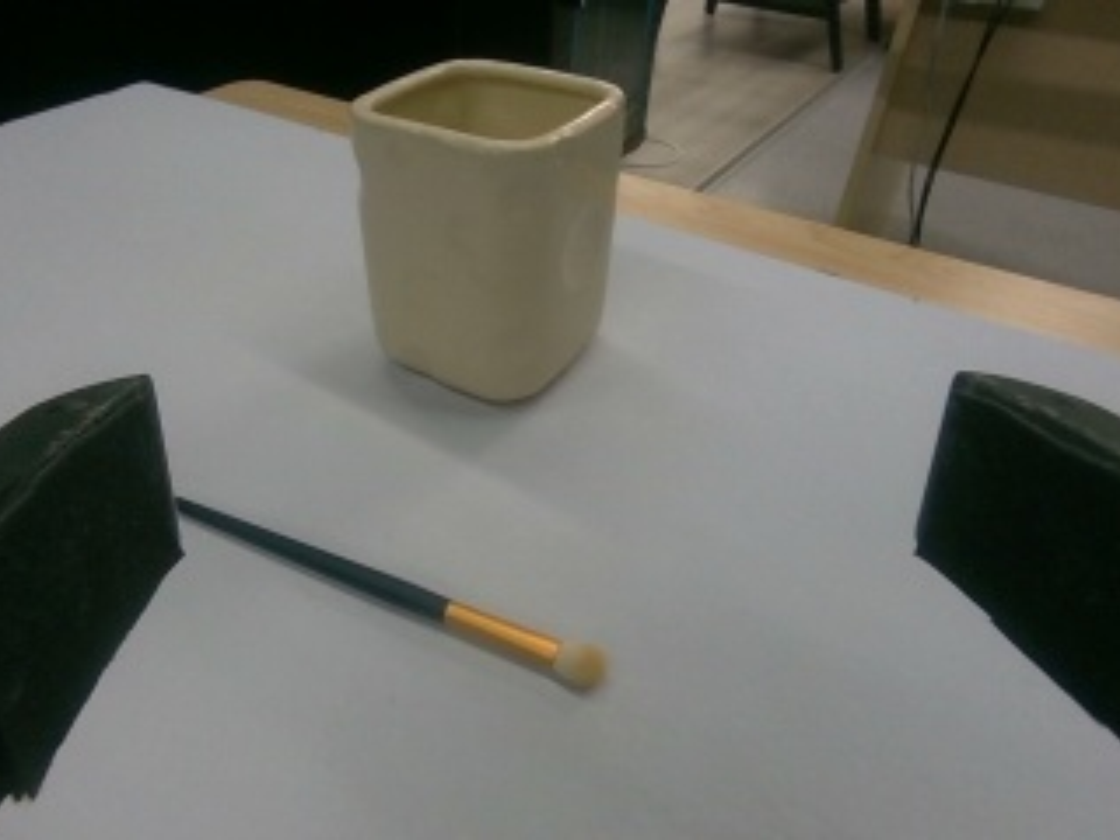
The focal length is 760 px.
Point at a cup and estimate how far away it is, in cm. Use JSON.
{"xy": [488, 218], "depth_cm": 25.1}
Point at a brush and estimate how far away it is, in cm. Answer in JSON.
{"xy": [390, 589], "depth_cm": 23.5}
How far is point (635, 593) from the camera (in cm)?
23.9
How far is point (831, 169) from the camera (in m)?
2.231
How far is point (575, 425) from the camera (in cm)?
30.1
